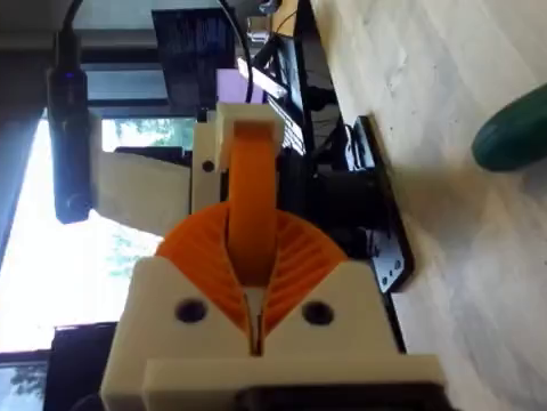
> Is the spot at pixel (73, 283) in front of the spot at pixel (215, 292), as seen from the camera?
No
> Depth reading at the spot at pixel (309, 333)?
About 4.3 inches
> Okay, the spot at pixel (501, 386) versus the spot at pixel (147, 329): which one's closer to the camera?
The spot at pixel (147, 329)
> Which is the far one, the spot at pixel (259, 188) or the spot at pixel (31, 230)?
The spot at pixel (31, 230)
